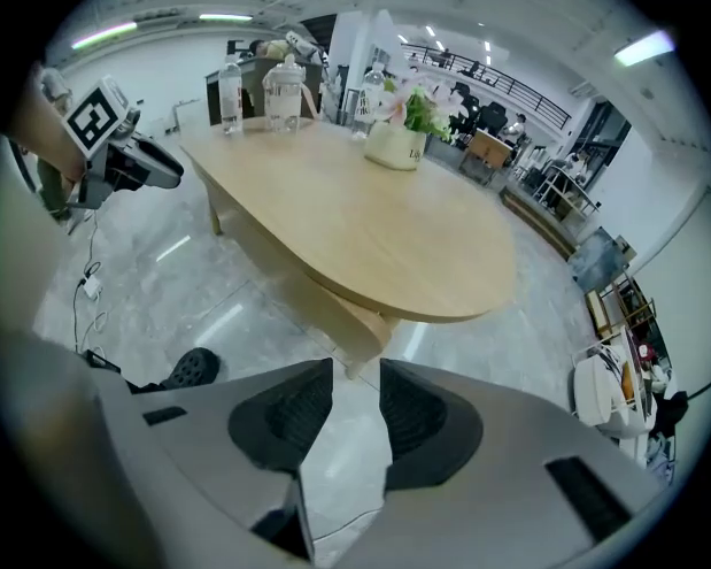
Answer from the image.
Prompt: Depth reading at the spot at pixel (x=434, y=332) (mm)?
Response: 615 millimeters

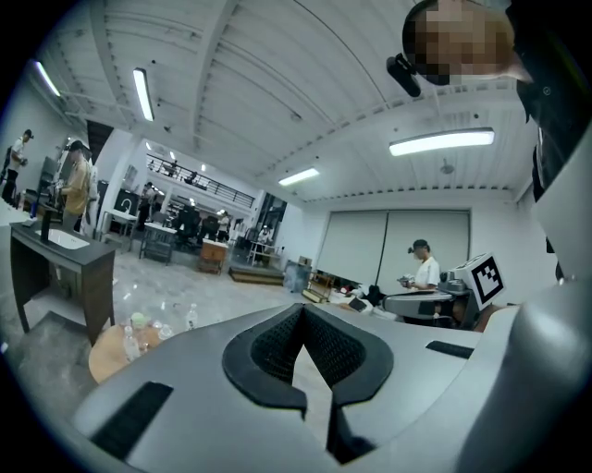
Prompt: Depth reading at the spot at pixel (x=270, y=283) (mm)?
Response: 3734 millimeters

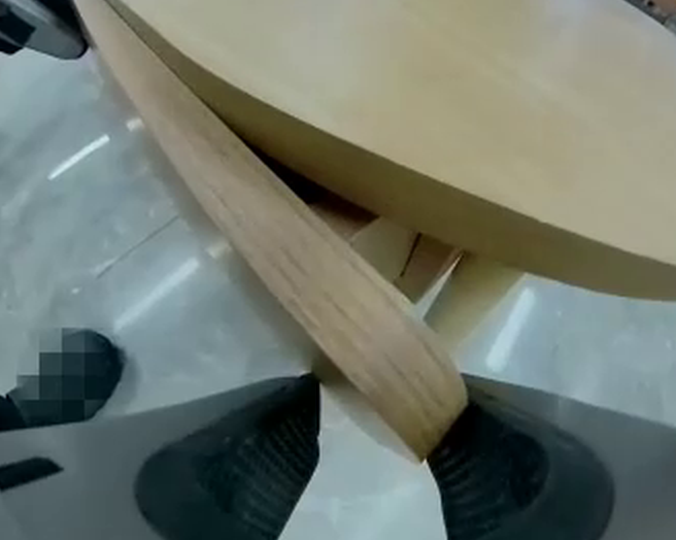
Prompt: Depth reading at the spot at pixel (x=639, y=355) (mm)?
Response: 453 millimeters

